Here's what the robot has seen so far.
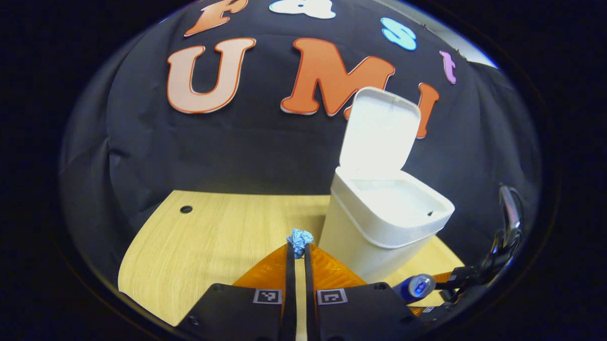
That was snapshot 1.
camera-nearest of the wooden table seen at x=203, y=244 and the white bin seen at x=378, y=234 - the white bin
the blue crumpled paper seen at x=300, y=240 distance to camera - 134 millimeters
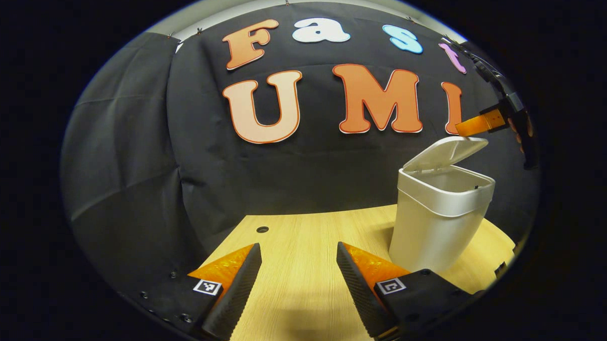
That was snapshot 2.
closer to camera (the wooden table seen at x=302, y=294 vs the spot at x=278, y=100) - the wooden table seen at x=302, y=294
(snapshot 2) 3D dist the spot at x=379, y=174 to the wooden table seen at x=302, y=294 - 527 millimeters
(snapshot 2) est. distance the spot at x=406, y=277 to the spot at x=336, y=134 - 524 millimeters
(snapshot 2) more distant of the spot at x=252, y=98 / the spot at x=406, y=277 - the spot at x=252, y=98
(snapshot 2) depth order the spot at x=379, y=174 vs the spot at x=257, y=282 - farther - the spot at x=379, y=174
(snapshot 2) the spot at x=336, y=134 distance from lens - 536 millimeters
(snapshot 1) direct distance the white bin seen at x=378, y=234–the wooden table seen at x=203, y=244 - 436 millimeters
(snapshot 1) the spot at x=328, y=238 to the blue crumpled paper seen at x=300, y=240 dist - 215 millimeters
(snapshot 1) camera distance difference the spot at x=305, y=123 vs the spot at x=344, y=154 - 171 millimeters
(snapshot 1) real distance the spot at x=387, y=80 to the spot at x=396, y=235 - 581 millimeters
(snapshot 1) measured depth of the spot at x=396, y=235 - 128 millimeters
